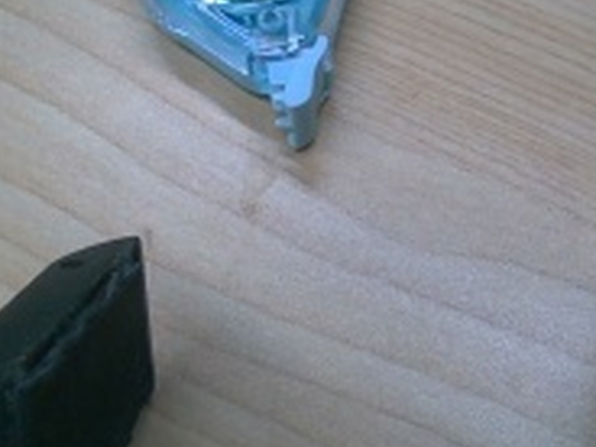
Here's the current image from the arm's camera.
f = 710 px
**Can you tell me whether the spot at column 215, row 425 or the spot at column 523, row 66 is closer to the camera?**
spot at column 215, row 425

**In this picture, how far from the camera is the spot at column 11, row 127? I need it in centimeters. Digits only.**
13.0

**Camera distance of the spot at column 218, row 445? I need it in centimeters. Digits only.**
10.0

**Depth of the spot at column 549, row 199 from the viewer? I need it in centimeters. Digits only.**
11.6

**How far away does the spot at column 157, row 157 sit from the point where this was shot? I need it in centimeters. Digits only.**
12.5

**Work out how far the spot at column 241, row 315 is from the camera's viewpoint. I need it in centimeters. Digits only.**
10.9

